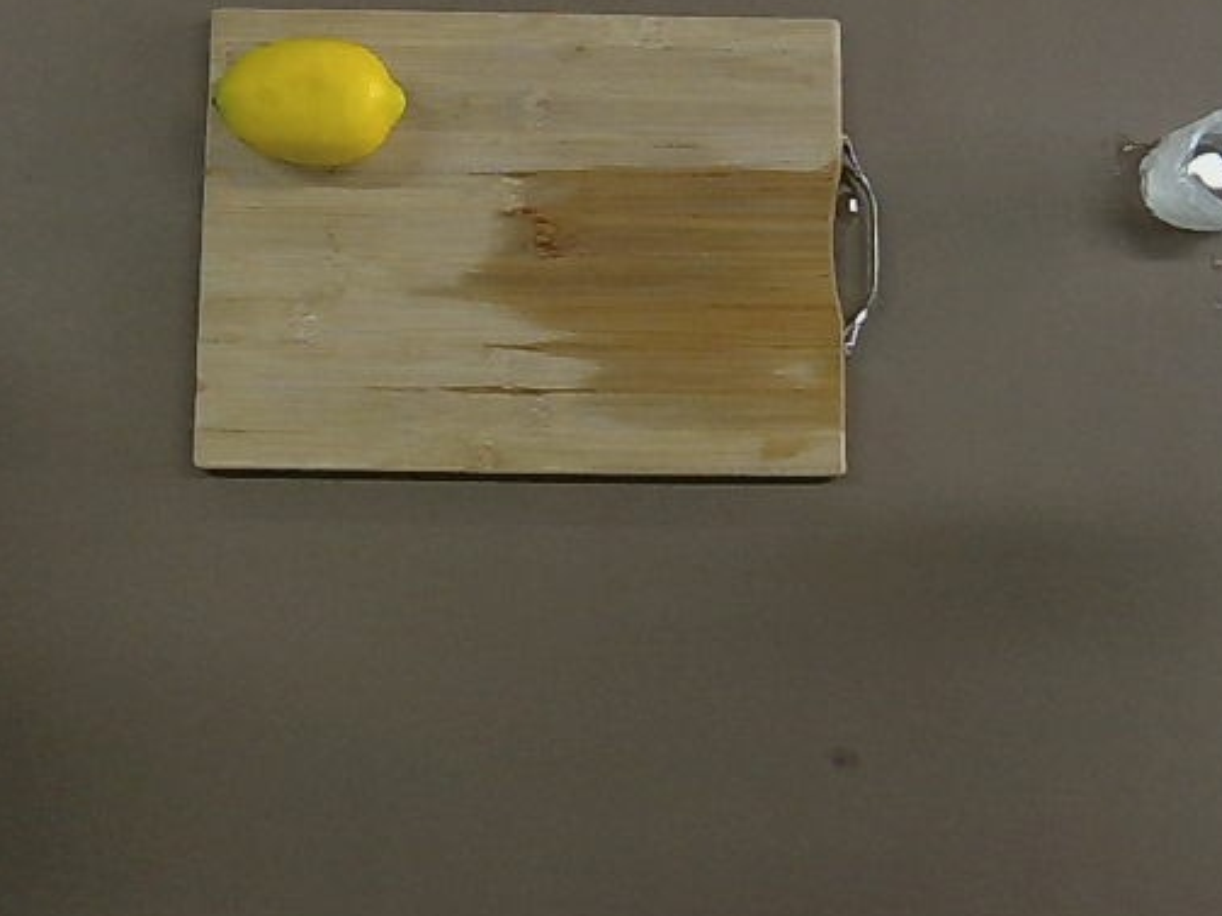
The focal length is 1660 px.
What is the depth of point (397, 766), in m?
0.85
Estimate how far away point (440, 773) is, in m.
0.85
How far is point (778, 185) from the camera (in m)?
0.87
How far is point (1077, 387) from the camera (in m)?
0.88
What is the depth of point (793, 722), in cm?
85.3
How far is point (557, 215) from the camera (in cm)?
86.7
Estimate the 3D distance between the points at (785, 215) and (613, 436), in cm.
14.6
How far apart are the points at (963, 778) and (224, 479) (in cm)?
40.9
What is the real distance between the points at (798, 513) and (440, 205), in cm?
24.6
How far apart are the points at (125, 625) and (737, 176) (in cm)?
39.3
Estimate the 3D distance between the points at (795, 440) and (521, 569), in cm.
15.6
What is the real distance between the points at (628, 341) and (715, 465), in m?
0.08
